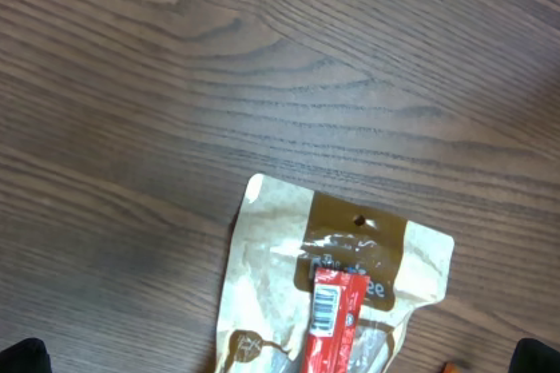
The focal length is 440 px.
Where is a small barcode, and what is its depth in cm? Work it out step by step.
Position in the image: (325, 304)
Edges: (322, 336), (327, 284)
Apparent span = √((327 − 322)² + (336 − 284)²) = 52 px
Actual span ≈ 3.3 cm
Depth = focal length × actual span / apparent span = 440 × 3.3 / 52 = 27.9 cm
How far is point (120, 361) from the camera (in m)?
0.29
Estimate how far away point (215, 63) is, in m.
0.27
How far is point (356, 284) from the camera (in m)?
0.27
